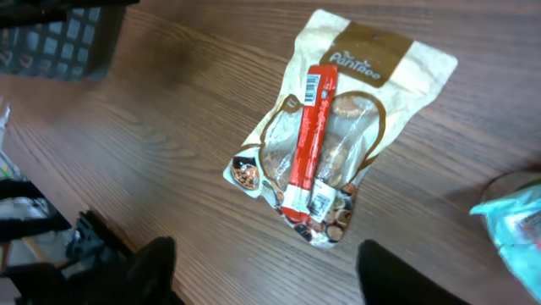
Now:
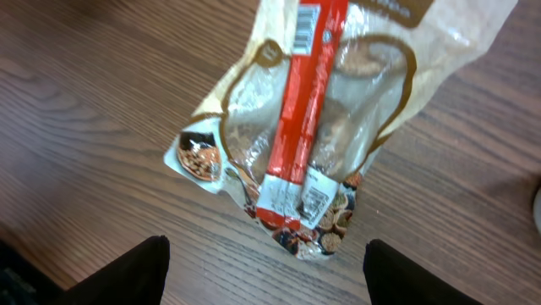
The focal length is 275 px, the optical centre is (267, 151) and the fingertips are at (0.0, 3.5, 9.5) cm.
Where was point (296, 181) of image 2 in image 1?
[306, 188]
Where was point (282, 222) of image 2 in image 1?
[299, 216]
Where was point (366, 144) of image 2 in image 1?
[356, 163]
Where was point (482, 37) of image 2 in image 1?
[430, 89]
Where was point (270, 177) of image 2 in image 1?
[290, 186]
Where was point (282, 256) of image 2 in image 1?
[303, 245]
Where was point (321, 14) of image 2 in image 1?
[321, 80]
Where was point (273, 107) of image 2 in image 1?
[294, 138]
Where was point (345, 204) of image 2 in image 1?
[342, 205]
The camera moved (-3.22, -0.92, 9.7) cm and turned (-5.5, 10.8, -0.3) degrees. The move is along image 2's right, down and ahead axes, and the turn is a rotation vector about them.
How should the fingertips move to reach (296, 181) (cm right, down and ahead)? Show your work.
Match in image 1: (306, 188)
Lens distortion: small
Without the rotation = (306, 188) rotated by (5.5, -10.8, 0.3) degrees = (254, 161)
Shift in x = 254 - 296 = -42 px
Pixels from centre = 254 - 267 = -13 px
Depth = (focal length · move right - pixels from centre · move ahead) / shift = (275 · (-3.22) - (-13) · 9.7) / (-42) = (-885.5 - (-126.1)) / (-42) = -759.4 / (-42) = 18.1 cm
Right of the camera = (x - centre x) · depth / focal length = (296 - 267) · 18.1 / 275 = 1.9 cm
Down from the camera = (y - centre y) · depth / focal length = (181 - 151) · 18.1 / 275 = 2.0 cm
From the fingertips = (right, down, depth) - fingertips = (1.9, 2.0, 18.1) - (0.0, 3.5, 9.5) = (1.9, -1.5, 8.6) cm
Between the fingers? no
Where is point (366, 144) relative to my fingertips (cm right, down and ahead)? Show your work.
Match in image 1: (356, 163)
Lens distortion: small
Without the rotation = (356, 163) rotated by (5.5, -10.8, 0.3) degrees = (301, 137)
Shift in x = 301 - 366 = -65 px
Pixels from centre = 301 - 267 = 34 px
Depth = (focal length · move right - pixels from centre · move ahead) / shift = (275 · (-3.22) - 34 · 9.7) / (-65) = (-885.5 - 329.8) / (-65) = -1215.3 / (-65) = 18.7 cm
Right of the camera = (x - centre x) · depth / focal length = (366 - 267) · 18.7 / 275 = 6.7 cm
Down from the camera = (y - centre y) · depth / focal length = (144 - 151) · 18.7 / 275 = -0.5 cm
From the fingertips = (right, down, depth) - fingertips = (6.7, -0.5, 18.7) - (0.0, 3.5, 9.5) = (6.7, -4.0, 9.2) cm
Between the fingers? no
